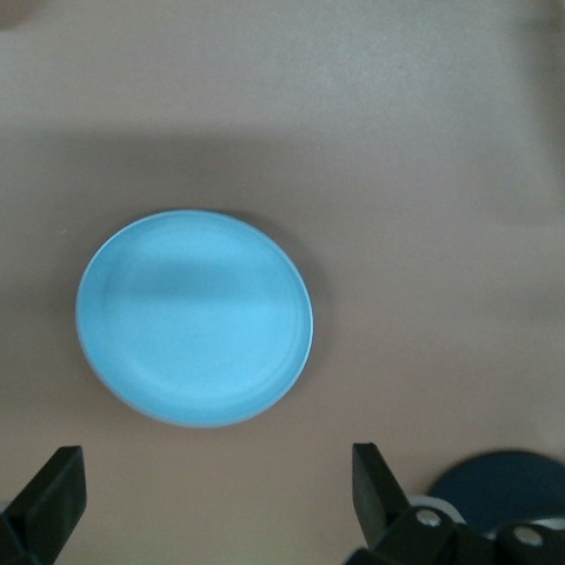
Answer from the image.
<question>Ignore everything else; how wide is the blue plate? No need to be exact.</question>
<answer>about 204 mm</answer>
